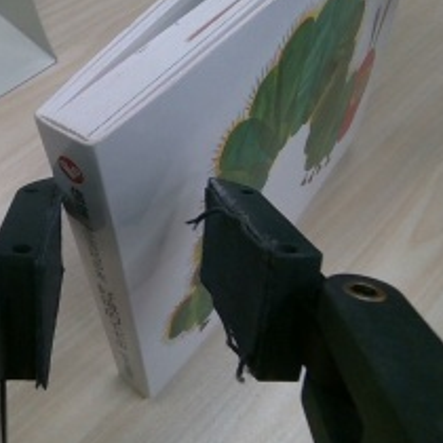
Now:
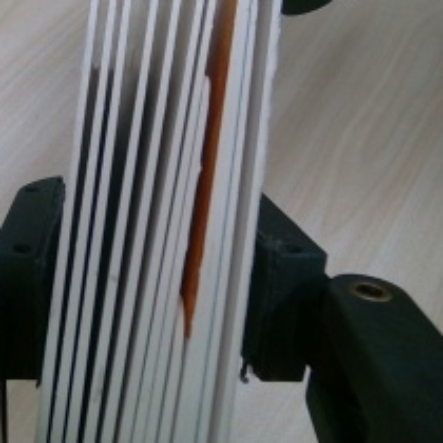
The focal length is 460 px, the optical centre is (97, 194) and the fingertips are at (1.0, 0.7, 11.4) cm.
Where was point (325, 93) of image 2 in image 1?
[427, 127]
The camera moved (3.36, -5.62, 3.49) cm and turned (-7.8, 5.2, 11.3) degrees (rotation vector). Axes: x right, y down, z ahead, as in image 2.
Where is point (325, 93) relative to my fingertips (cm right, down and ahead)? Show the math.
Same point in image 1: (427, 127)
Lens distortion: small
With the camera's turn undone = (427, 127) rotated by (7.8, -5.2, -11.3) degrees = (354, 8)
Parallax in y = 8 - 93 = -85 px
Pixels from centre = 8 - 194 = -186 px
Depth = (focal length × move down - pixels from centre × move ahead) / parallax = (460 × (-5.62) - (-186) × 3.49) / (-85) = (-2585.2 - (-649.14)) / (-85) = -1936.06 / (-85) = 22.8 cm
Right of the camera = (x - centre x) × depth / focal length = (325 - 97) × 22.8 / 460 = 11.3 cm
Down from the camera = (y - centre y) × depth / focal length = (93 - 194) × 22.8 / 460 = -5.0 cm
From the fingertips = (right, down, depth) - fingertips = (11.3, -5.0, 22.8) - (1.0, 0.7, 11.4) = (10.3, -5.7, 11.4) cm
Between the fingers? no
